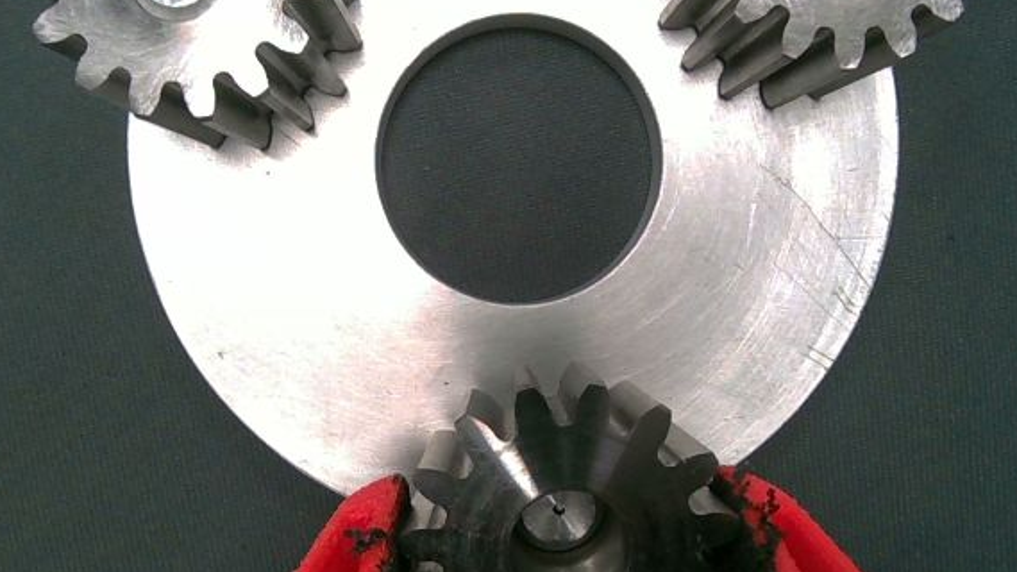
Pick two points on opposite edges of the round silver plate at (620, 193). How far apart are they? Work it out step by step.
Real size ≈ 14.0 cm
Endpoints: (134, 193), (892, 193)
Size in the image = 892 - 134 = 758 px
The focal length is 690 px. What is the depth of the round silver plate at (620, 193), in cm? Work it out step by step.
Depth = focal length × real size / size in the image = 690 × 14.0 / 758 = 12.7 cm
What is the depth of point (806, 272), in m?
0.13
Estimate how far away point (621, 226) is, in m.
0.13
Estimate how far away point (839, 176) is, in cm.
12.8
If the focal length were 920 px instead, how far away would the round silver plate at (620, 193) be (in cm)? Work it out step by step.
Depth = focal length × real size / size in the image = 920 × 14.0 / 758 = 17.0 cm
